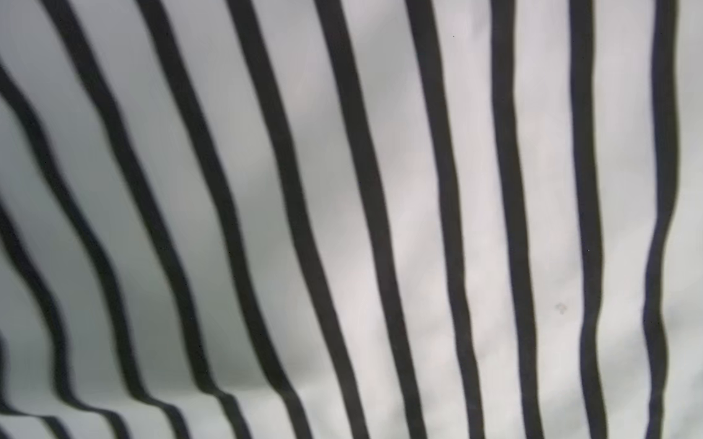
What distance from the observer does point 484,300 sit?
11.9cm

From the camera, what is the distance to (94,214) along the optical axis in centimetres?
10.6

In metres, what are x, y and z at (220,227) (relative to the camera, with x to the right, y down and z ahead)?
(-0.035, 0.002, 0.109)

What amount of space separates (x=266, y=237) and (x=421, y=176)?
0.141 feet

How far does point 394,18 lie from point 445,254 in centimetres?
5.6

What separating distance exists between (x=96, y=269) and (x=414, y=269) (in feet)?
0.283

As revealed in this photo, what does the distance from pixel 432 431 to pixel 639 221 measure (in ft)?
0.274

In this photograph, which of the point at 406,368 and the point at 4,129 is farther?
the point at 406,368

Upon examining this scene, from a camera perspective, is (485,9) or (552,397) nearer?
(485,9)

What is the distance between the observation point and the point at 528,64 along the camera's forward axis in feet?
0.335

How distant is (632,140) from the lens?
10.9 cm

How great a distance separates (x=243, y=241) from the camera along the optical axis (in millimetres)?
110

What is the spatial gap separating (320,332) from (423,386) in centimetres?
3.7

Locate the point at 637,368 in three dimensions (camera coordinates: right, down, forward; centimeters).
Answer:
(8.8, 4.3, 12.9)

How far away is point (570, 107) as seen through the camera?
106mm

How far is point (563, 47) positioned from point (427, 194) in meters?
0.044

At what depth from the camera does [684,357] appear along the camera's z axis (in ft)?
0.422

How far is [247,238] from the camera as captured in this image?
0.110 m

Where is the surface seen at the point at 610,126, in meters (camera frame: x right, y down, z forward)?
(0.064, -0.021, 0.107)

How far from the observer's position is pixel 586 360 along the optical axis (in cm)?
12.7
